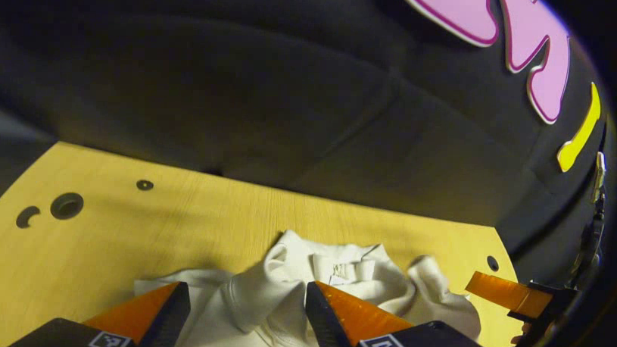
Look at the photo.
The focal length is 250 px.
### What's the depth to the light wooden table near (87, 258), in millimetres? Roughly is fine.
The image puts the light wooden table near (87, 258) at a depth of 176 mm.

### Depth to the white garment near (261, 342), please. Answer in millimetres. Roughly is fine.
Measured from the camera, the white garment near (261, 342) is 186 mm away.

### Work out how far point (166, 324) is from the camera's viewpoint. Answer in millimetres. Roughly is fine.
In this image, the depth of point (166, 324) is roughly 76 mm.

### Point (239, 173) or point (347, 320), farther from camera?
In terms of distance to the camera, between point (239, 173) and point (347, 320) the larger belongs to point (239, 173).

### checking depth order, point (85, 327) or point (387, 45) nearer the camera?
Of the two, point (85, 327) and point (387, 45), the one nearest the camera is point (85, 327).

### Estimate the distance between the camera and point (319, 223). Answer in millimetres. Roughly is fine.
Point (319, 223) sits 362 mm from the camera.

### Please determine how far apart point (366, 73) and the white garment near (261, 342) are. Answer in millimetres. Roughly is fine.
The Euclidean distance from point (366, 73) to the white garment near (261, 342) measures 300 mm.

